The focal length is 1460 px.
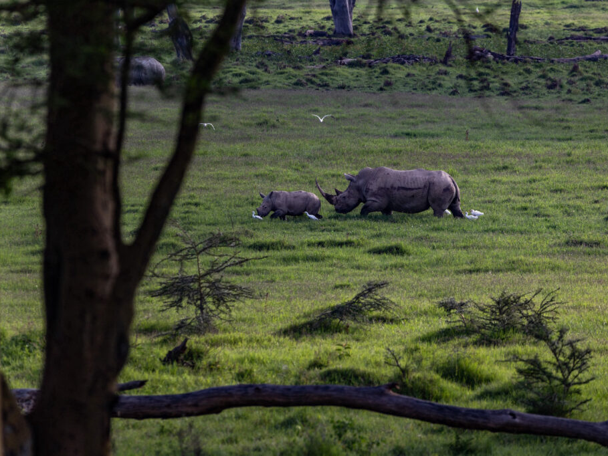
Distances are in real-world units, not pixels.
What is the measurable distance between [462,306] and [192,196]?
19.5 m

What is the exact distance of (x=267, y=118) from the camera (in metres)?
59.7

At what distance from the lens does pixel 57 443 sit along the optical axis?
8240 millimetres

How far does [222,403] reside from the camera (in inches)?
382

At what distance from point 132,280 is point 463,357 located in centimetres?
849

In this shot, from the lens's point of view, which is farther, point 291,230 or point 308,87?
point 308,87

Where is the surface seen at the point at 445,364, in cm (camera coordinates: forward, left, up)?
(1603, -155, -150)

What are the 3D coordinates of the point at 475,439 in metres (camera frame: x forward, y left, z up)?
(12.54, -1.47, -1.82)

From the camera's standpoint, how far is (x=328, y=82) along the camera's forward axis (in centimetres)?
7707

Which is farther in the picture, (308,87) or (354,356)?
(308,87)

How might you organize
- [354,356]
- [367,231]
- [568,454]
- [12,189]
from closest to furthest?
[12,189] < [568,454] < [354,356] < [367,231]

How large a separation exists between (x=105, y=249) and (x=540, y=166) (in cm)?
3836

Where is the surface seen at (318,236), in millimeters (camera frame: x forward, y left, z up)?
(32441, -313, -186)

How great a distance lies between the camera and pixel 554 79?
249ft

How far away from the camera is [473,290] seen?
23.5 meters

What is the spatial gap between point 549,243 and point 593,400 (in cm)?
1679

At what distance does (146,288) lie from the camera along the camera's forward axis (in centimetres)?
2550

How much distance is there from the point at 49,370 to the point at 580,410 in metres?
6.63

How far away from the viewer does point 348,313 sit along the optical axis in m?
19.9

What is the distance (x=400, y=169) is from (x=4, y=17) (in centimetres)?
3548

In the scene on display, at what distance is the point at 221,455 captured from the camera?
37.4ft

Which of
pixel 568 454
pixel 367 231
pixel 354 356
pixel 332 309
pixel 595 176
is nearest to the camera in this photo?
pixel 568 454
